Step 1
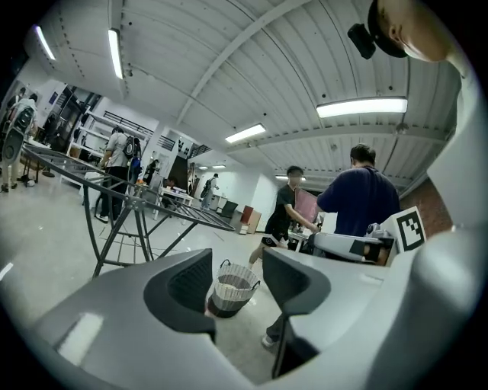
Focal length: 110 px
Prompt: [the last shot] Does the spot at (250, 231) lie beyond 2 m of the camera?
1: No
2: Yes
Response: 2: Yes

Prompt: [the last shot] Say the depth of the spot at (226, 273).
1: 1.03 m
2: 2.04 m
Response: 1: 1.03 m

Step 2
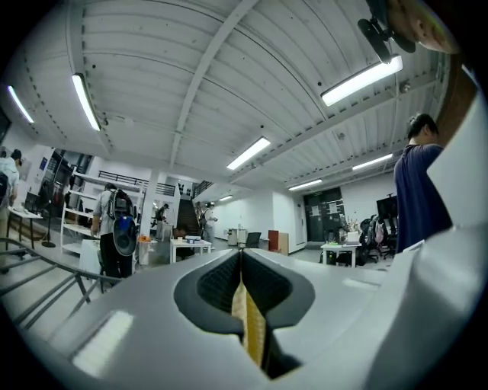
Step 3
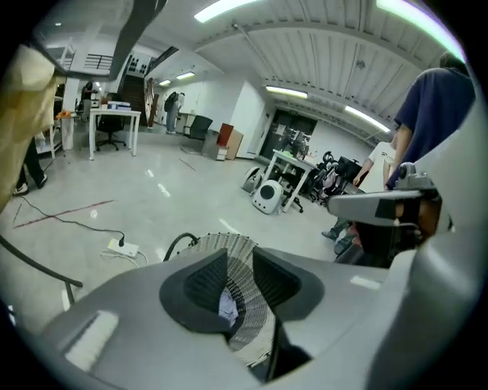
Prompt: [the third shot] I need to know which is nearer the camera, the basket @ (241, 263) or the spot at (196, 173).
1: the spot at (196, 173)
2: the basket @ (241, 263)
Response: 2: the basket @ (241, 263)

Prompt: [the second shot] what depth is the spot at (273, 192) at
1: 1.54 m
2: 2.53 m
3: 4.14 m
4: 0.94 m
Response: 3: 4.14 m

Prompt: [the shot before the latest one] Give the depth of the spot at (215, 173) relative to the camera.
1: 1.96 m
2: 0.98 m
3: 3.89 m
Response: 3: 3.89 m

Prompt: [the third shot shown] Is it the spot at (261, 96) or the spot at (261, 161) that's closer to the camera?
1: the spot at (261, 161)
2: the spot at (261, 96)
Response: 2: the spot at (261, 96)

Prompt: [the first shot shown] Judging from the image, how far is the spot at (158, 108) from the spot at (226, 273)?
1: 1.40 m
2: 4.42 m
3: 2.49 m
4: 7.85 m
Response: 2: 4.42 m

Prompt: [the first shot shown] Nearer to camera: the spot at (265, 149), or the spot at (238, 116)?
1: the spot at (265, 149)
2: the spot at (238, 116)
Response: 2: the spot at (238, 116)

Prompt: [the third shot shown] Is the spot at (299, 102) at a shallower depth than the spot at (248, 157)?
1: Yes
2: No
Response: 1: Yes

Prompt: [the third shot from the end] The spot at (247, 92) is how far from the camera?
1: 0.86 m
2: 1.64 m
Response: 2: 1.64 m

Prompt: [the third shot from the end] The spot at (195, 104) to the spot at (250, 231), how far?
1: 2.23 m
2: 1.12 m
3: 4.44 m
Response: 3: 4.44 m

